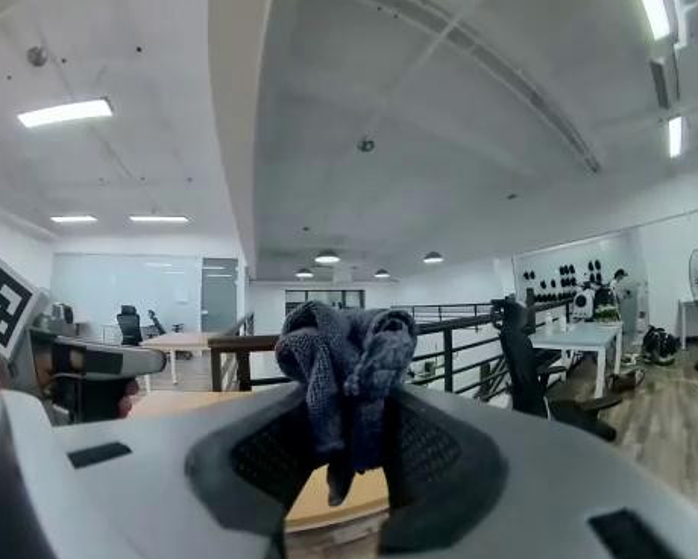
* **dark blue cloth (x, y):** 346,356
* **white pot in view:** False.
